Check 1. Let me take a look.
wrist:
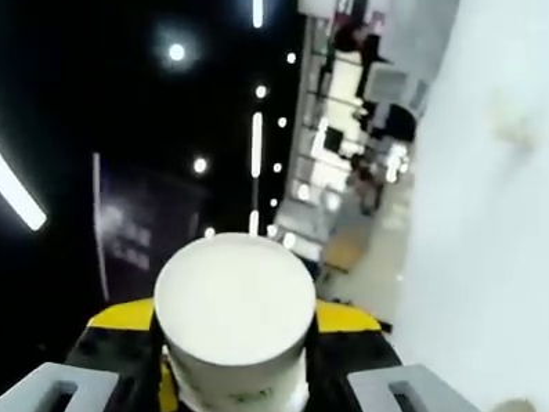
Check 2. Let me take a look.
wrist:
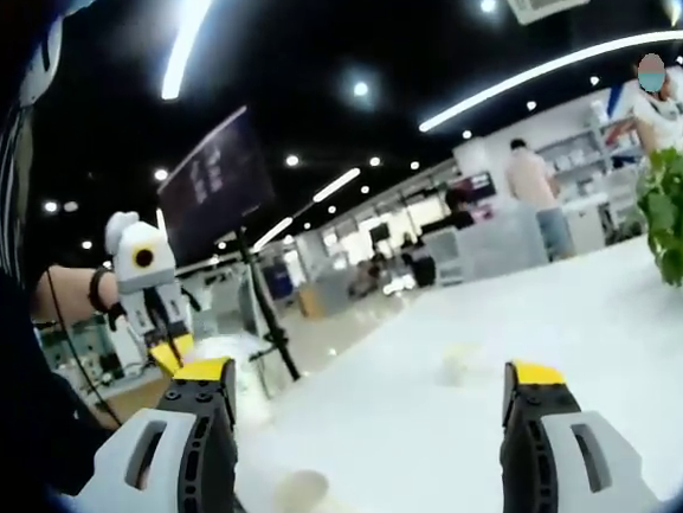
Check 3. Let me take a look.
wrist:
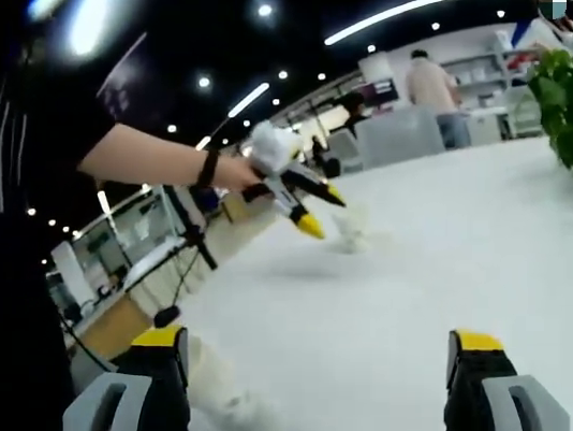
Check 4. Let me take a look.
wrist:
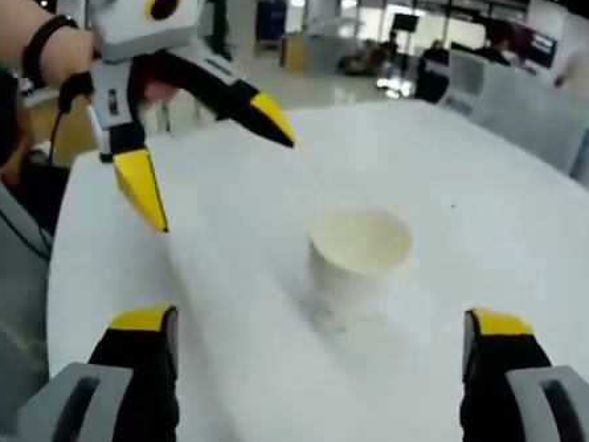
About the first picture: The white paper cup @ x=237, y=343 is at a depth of 0.08m.
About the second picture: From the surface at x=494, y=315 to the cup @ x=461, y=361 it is 0.35m.
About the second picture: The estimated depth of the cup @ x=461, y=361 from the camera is 0.39m.
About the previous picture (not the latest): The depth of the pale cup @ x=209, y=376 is 0.17m.
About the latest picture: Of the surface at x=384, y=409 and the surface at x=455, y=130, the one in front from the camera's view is the surface at x=384, y=409.
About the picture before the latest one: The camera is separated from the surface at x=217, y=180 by 0.35m.
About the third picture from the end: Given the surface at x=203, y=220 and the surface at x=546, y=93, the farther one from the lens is the surface at x=546, y=93.
